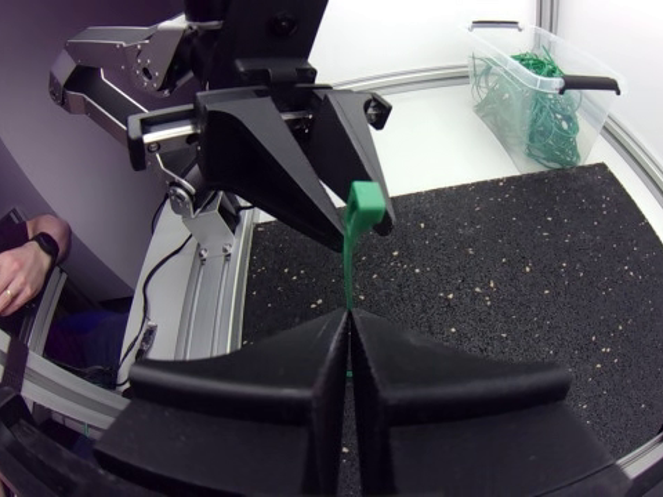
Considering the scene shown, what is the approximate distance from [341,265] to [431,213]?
0.137 m

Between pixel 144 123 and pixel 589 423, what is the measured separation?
416 mm

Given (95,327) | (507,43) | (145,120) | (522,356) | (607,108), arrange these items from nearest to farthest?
(145,120)
(522,356)
(607,108)
(507,43)
(95,327)

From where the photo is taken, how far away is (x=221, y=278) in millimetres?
385

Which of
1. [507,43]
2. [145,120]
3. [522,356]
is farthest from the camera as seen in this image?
[507,43]

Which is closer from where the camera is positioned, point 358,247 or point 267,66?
point 267,66

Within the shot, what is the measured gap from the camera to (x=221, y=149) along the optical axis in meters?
0.139

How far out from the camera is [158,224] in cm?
55.4

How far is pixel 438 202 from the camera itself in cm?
40.2

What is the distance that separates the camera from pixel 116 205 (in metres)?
1.272

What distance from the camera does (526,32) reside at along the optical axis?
416 millimetres

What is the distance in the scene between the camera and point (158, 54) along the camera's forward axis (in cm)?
18.1

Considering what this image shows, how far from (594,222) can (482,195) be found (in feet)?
0.565

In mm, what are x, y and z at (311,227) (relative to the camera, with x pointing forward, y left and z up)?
(133, 9, 9)

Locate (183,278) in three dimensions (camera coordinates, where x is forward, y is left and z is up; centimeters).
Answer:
(44.8, 23.0, -4.8)

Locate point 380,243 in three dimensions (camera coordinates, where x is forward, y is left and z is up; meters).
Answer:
(0.384, -0.060, 0.006)

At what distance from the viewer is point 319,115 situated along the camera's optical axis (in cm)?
15.9

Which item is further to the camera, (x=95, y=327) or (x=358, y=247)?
(x=95, y=327)

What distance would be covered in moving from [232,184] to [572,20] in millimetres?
786

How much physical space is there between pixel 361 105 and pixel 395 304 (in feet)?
0.750

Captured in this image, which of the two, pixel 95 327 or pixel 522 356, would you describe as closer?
pixel 522 356

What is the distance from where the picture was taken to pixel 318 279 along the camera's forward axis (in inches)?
14.79

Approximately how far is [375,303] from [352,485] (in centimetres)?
19.6
